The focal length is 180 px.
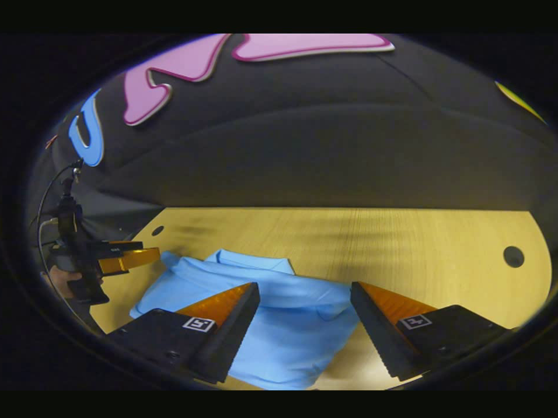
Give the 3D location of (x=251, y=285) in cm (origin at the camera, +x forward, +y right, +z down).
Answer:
(13.9, -2.6, 7.4)

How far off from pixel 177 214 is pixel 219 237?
0.842 feet

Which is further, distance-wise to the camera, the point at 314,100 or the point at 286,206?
the point at 286,206

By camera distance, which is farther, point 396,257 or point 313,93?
point 396,257

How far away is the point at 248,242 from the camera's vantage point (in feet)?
0.99

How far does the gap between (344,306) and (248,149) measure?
26.2 cm

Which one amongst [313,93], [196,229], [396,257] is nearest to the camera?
[313,93]

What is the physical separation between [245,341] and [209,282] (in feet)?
0.40

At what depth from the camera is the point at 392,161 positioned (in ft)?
0.62

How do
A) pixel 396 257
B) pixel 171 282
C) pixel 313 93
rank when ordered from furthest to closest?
pixel 171 282 > pixel 396 257 > pixel 313 93

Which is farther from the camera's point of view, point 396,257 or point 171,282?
point 171,282

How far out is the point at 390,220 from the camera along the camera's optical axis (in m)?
0.25

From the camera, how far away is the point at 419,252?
180 millimetres

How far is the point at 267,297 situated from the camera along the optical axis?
7.55 inches

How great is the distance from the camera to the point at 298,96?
0.497ft

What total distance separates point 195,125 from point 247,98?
9.7 cm

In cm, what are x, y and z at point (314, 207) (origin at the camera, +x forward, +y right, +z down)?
(32.7, 6.7, -0.3)

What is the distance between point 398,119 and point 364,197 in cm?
16.5

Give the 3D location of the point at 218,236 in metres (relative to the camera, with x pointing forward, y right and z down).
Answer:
(0.342, -0.126, 0.060)

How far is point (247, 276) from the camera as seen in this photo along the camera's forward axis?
23.1 cm

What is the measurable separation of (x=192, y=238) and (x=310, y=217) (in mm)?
266

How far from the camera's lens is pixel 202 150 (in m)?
0.25

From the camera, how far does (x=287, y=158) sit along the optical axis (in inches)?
9.43
